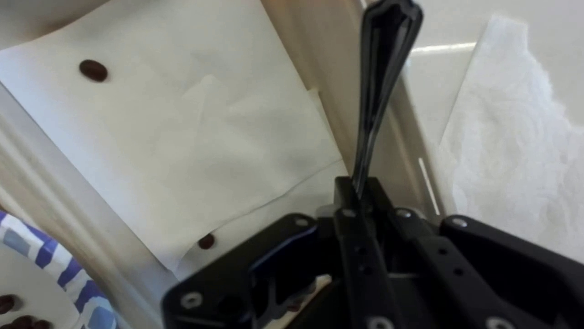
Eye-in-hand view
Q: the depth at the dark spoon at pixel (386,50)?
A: 11.6 centimetres.
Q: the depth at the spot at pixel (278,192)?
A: 19.3 centimetres.
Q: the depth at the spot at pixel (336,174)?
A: 19.5 centimetres.
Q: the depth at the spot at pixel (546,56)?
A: 19.4 centimetres.
